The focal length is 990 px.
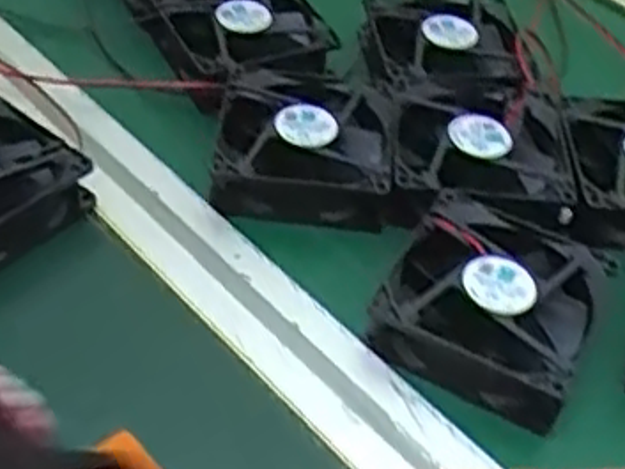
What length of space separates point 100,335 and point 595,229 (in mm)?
239

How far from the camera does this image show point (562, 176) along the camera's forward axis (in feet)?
1.49

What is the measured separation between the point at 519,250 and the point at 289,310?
103 mm

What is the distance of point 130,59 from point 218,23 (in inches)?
2.45

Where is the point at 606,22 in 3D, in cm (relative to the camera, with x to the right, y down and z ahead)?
(17.1, -12.4, 57.5)

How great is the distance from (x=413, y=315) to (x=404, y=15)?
214mm

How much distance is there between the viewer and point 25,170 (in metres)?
0.41

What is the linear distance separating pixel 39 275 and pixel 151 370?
0.314ft

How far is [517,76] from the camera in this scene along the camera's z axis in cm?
50.9

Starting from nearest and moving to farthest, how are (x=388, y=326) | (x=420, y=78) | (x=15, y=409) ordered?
(x=15, y=409) < (x=388, y=326) < (x=420, y=78)

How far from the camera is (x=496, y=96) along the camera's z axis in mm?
483

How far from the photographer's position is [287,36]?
1.656 ft

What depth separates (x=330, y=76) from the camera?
49.7cm

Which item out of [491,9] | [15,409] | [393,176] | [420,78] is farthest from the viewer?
[491,9]

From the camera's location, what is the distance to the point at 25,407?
0.24m

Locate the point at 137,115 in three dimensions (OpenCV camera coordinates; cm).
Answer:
(-9.2, -6.2, 51.2)

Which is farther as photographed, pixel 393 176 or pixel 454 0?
pixel 454 0

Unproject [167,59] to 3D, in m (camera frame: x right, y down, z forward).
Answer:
(-0.079, -0.095, 0.531)

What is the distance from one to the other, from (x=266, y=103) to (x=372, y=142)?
0.05 m

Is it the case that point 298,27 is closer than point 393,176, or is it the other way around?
point 393,176

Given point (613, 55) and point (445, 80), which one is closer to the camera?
point (445, 80)

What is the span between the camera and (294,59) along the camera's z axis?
498 millimetres

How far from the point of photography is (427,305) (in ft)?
1.27
